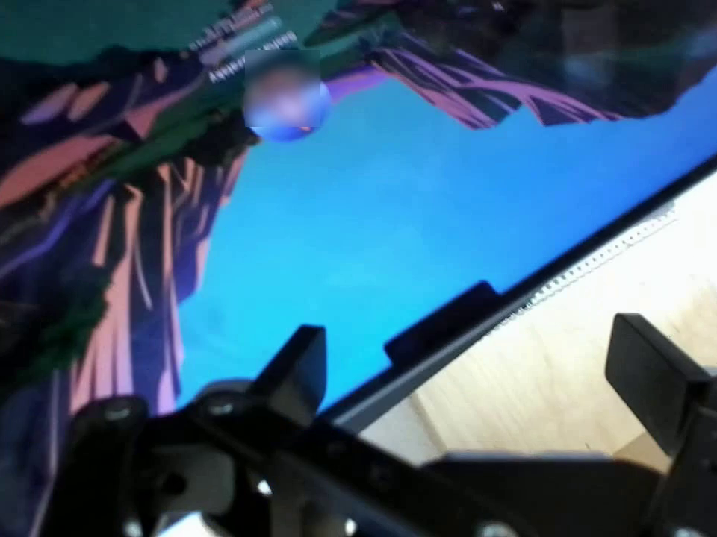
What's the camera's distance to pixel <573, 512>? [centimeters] 8.4cm.
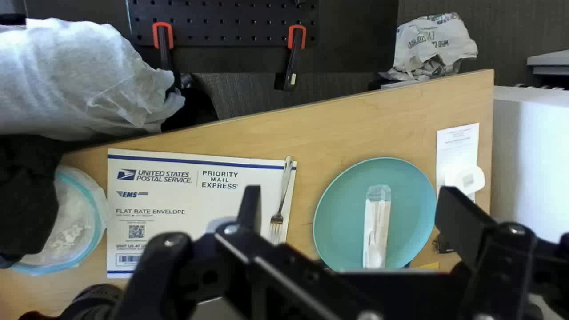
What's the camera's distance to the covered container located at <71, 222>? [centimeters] 51.0cm.
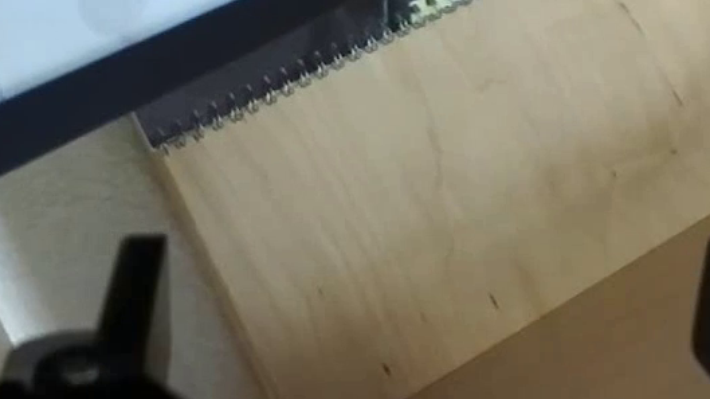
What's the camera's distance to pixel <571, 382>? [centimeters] 42.2cm.
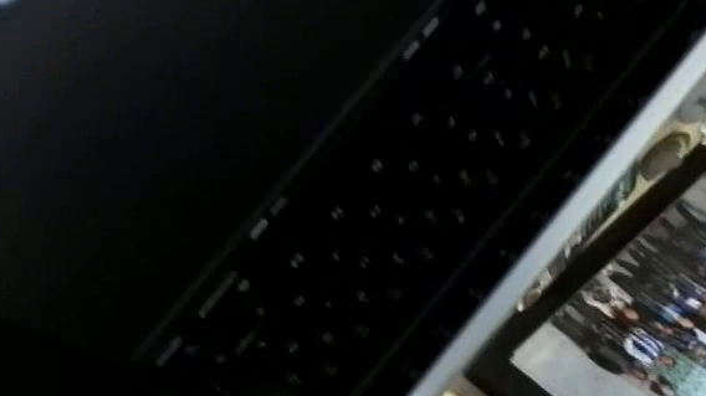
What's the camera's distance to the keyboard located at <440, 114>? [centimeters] 28.7cm.
